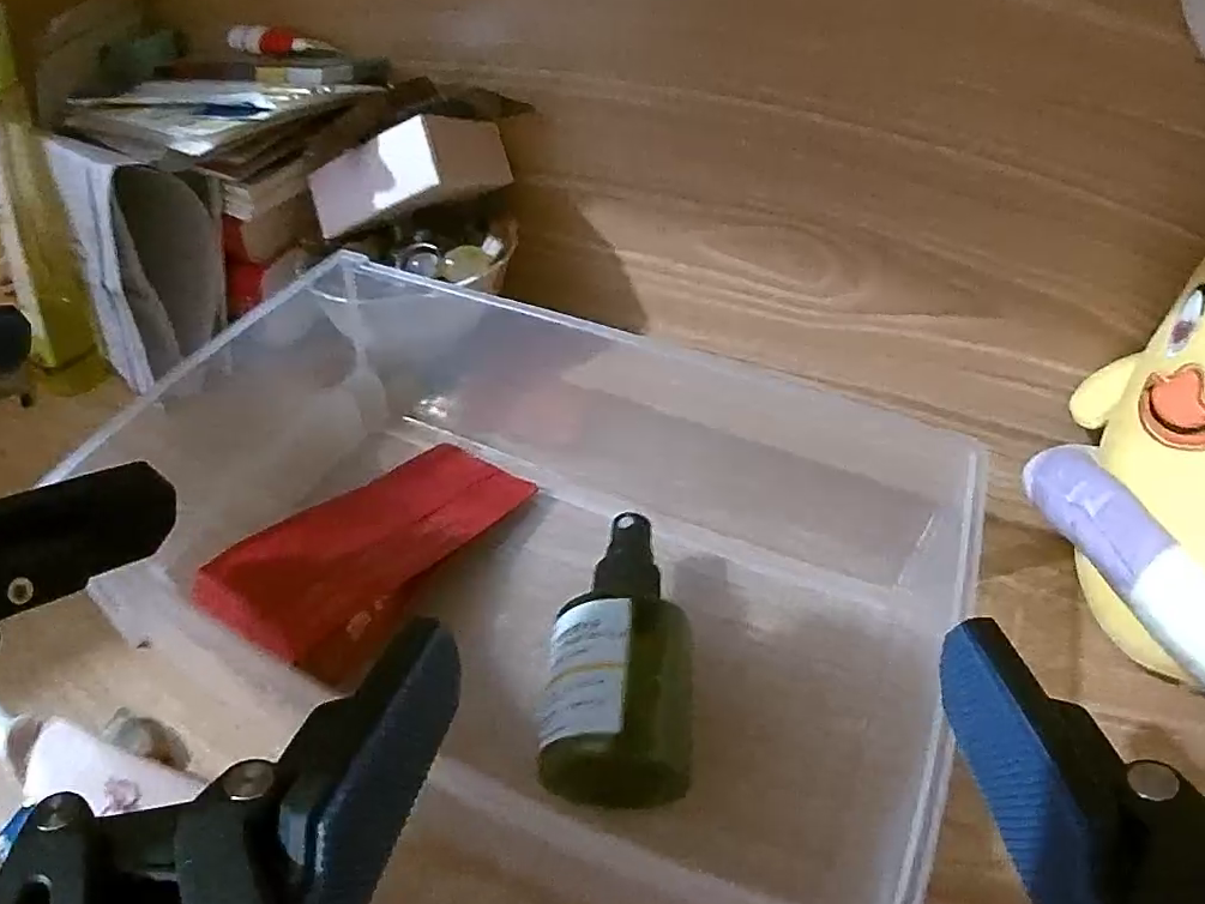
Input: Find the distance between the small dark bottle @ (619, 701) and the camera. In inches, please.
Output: 7 in
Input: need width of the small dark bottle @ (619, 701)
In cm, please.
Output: 4 cm
